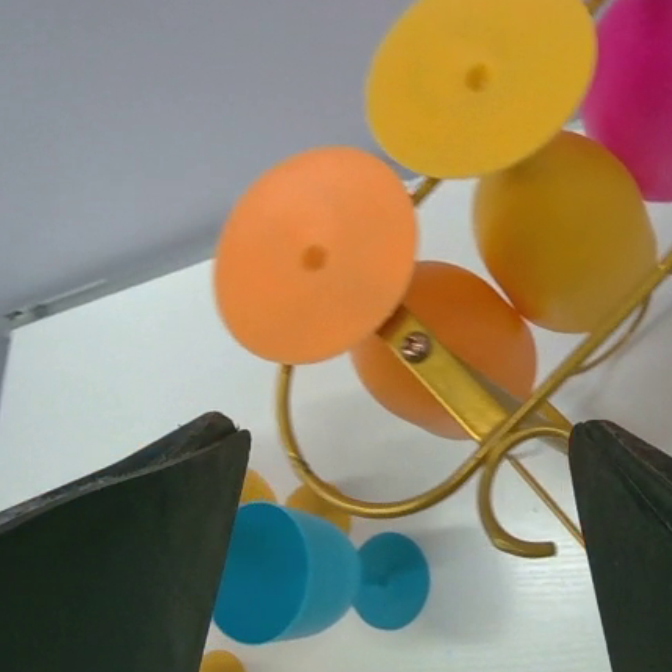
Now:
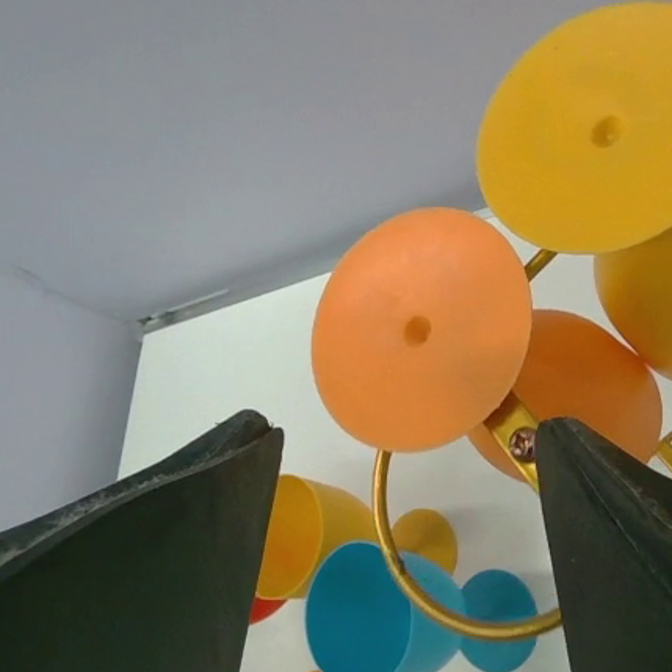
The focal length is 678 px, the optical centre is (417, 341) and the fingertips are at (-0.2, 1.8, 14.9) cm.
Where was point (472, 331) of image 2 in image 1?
[364, 253]
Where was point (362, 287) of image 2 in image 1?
[262, 220]
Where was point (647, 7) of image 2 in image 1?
out of view
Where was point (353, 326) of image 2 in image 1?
[254, 257]
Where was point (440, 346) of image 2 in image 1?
[336, 270]
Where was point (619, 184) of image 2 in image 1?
[490, 120]
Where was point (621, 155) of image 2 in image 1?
[491, 97]
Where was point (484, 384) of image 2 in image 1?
[376, 298]
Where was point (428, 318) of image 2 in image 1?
[324, 246]
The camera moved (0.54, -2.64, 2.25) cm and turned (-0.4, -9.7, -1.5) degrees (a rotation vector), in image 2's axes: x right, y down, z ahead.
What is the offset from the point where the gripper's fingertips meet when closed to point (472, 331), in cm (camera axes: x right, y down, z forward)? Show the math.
Same point in image 1: (364, 253)
Lens distortion: small
With the camera's turn undone = (364, 253) rotated by (0.4, 9.7, 1.5) degrees = (481, 248)
Parallax in y = 248 - 331 = -83 px
Pixels from centre = 248 - 341 = -93 px
Depth = (focal length * move down - pixels from centre * move ahead) / parallax = (678 * (-2.64) - (-93) * 2.25) / (-83) = (-1789.92 - (-209.25)) / (-83) = -1580.67 / (-83) = 19.0 cm
Right of the camera = (x - centre x) * depth / focal length = (472 - 417) * 19.0 / 678 = 1.5 cm
Down from the camera = (y - centre y) * depth / focal length = (331 - 341) * 19.0 / 678 = -0.3 cm
From the fingertips = (right, down, depth) - fingertips = (1.5, -0.3, 19.0) - (-0.2, 1.8, 14.9) = (1.7, -2.1, 4.1) cm
Is that point where the fingertips would close? no
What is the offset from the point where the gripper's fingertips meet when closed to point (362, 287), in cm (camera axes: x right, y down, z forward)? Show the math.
Same point in image 1: (262, 220)
Lens distortion: small
With the camera's turn undone = (262, 220) rotated by (0.4, 9.7, 1.5) degrees = (382, 216)
Parallax in y = 216 - 287 = -71 px
Pixels from centre = 216 - 341 = -125 px
Depth = (focal length * move down - pixels from centre * move ahead) / parallax = (678 * (-2.64) - (-125) * 2.25) / (-71) = (-1789.92 - (-281.25)) / (-71) = -1508.67 / (-71) = 21.2 cm
Right of the camera = (x - centre x) * depth / focal length = (362 - 417) * 21.2 / 678 = -1.7 cm
Down from the camera = (y - centre y) * depth / focal length = (287 - 341) * 21.2 / 678 = -1.7 cm
From the fingertips = (right, down, depth) - fingertips = (-1.7, -1.7, 21.2) - (-0.2, 1.8, 14.9) = (-1.5, -3.5, 6.3) cm
Is that point where the fingertips would close? no
